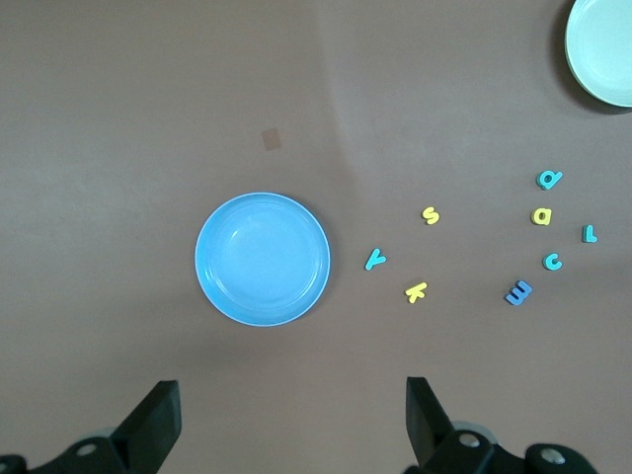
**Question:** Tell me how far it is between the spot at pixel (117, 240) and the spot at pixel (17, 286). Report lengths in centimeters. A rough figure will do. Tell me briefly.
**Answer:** Roughly 18 cm in a straight line.

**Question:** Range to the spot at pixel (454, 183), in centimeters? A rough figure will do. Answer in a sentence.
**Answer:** It's 57 cm away.

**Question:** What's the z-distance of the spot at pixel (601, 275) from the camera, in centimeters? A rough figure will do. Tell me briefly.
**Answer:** 58 cm.

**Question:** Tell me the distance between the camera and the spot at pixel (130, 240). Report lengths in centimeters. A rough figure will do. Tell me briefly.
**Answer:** Looks like 58 cm.

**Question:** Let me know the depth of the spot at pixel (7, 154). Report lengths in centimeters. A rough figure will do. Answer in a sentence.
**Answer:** I'd estimate 57 cm.

